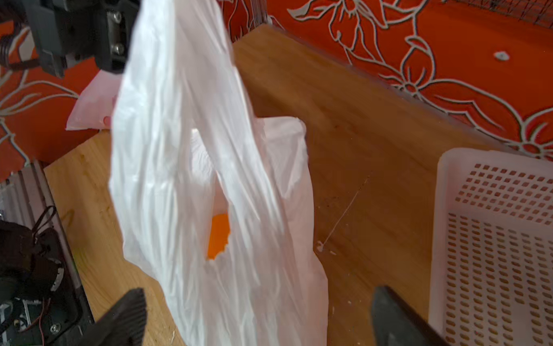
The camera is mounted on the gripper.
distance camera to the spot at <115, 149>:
14 cm
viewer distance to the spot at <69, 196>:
57 cm
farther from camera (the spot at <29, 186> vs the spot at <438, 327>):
the spot at <29, 186>
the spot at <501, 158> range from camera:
40 cm
